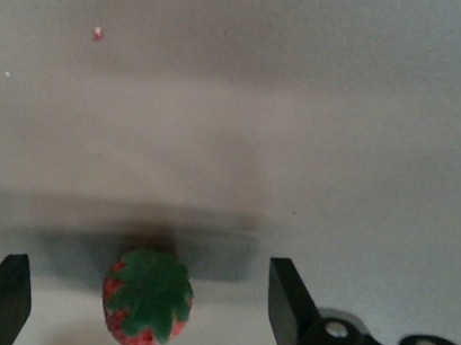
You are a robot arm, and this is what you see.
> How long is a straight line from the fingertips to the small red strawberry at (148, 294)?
2.8 centimetres
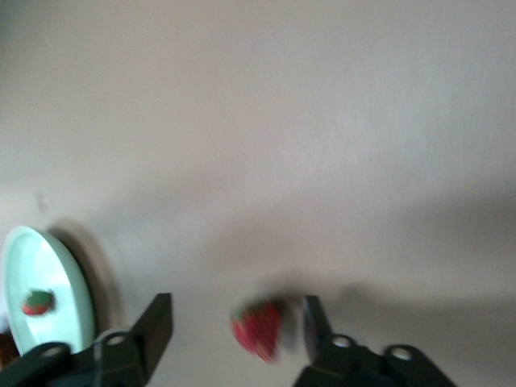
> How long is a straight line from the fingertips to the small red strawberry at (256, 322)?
3.3 centimetres
